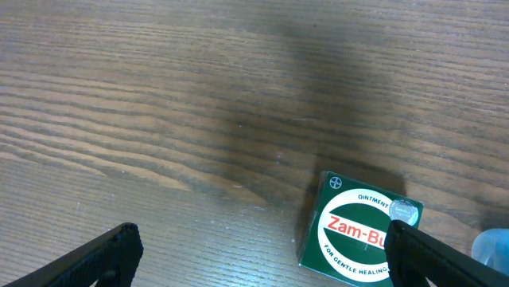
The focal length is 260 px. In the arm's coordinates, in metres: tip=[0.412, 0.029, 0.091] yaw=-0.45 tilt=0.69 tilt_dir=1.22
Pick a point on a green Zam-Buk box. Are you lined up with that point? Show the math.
Green Zam-Buk box: at (358, 208)
Going straight down, the gripper lands at: (266, 220)
Gap right in the image ~ 0.059 m
Gap up in the image ~ 0.009 m
Image right, in the arm's axes = (cos(yaw), sin(yaw)) = (cos(-0.45), sin(-0.45)) = (0.900, -0.435)
Image up, in the arm's axes = (-sin(yaw), cos(yaw)) = (0.435, 0.900)
Move = gap right * image right + gap up * image up = 0.059 * (0.900, -0.435) + 0.009 * (0.435, 0.900) = (0.057, -0.018) m
Goal = tip + move = (0.412, 0.029) + (0.057, -0.018) = (0.469, 0.011) m
Length of the move = sqrt(0.057**2 + (-0.018)**2) = 0.060 m
Lined up (within 0.02 m)? 0.060 >= 0.02, so no
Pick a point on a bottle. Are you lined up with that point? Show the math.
Bottle: at (490, 246)
Going straight down, the gripper lands at: (266, 220)
Gap right in the image ~ 0.149 m
Gap up in the image ~ -0.016 m
Image right, in the arm's axes = (cos(yaw), sin(yaw)) = (cos(-0.45), sin(-0.45)) = (0.900, -0.435)
Image up, in the arm's axes = (-sin(yaw), cos(yaw)) = (0.435, 0.900)
Move = gap right * image right + gap up * image up = 0.149 * (0.900, -0.435) + (-0.016) * (0.435, 0.900) = (0.127, -0.079) m
Goal = tip + move = (0.412, 0.029) + (0.127, -0.079) = (0.539, -0.050) m
Length of the move = sqrt(0.127**2 + (-0.079)**2) = 0.150 m
Lined up (within 0.02 m)? 0.150 >= 0.02, so no
